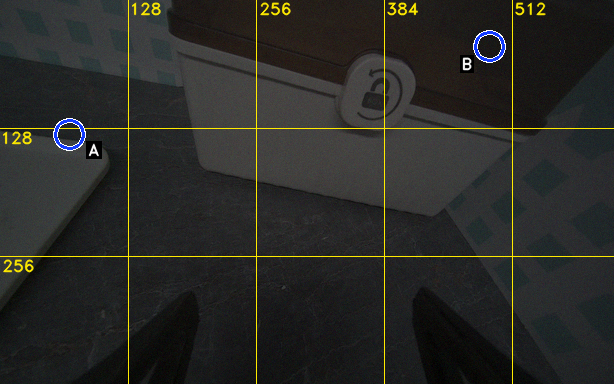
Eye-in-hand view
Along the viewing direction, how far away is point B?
around 15.8 centimetres
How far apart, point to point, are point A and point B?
around 42.3 centimetres
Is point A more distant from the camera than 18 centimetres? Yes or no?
yes
